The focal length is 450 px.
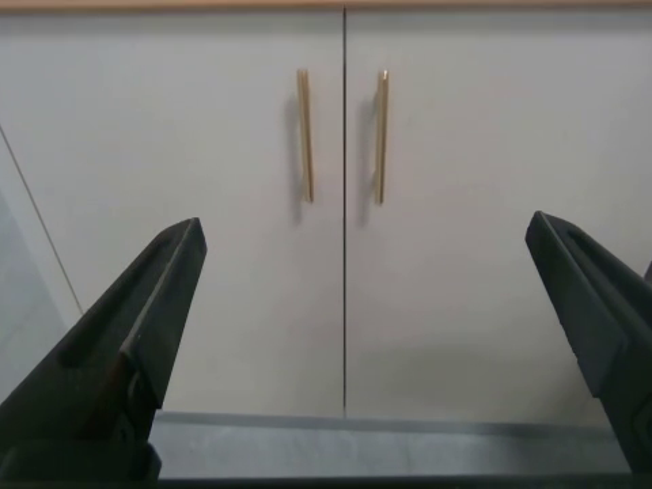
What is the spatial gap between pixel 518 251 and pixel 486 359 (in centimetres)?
20.8

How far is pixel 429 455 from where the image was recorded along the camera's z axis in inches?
32.46

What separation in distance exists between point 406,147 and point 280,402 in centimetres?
50.6

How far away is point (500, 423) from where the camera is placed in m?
0.834

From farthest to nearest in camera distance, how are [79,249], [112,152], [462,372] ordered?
1. [462,372]
2. [79,249]
3. [112,152]

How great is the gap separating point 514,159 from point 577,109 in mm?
82

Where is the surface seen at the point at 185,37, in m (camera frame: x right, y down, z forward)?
(-0.142, -0.210, 0.447)

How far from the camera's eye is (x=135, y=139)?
0.510 m

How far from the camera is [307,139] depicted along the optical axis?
1.537 ft

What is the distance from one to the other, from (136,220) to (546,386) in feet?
2.254

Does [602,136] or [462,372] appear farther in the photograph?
[462,372]

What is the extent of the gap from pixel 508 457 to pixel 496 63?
0.724m

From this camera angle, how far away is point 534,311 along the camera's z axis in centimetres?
62.6

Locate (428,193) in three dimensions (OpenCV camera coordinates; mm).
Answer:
(125, -61, 530)

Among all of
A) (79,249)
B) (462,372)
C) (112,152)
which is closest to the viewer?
(112,152)

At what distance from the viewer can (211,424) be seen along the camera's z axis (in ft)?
2.907

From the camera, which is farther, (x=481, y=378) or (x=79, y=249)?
(x=481, y=378)

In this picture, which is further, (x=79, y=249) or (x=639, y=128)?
(x=79, y=249)

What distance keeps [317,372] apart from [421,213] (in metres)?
0.335

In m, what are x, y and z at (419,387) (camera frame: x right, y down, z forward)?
(0.158, 0.244, 0.733)

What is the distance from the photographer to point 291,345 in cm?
68.7

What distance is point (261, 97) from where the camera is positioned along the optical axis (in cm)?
47.6

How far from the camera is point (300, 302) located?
0.636m
